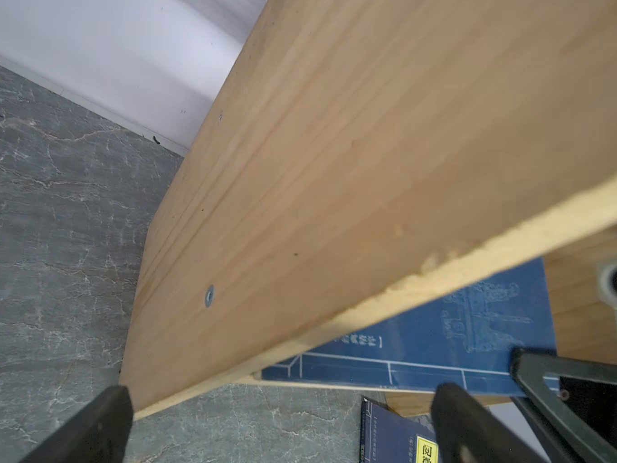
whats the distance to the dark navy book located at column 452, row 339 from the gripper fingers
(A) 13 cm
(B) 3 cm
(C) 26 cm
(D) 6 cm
A
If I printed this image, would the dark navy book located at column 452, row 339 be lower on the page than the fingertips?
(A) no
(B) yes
A
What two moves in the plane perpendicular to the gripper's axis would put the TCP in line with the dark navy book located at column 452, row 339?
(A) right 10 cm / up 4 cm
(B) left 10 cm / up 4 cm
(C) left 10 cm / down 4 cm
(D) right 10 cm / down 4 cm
D
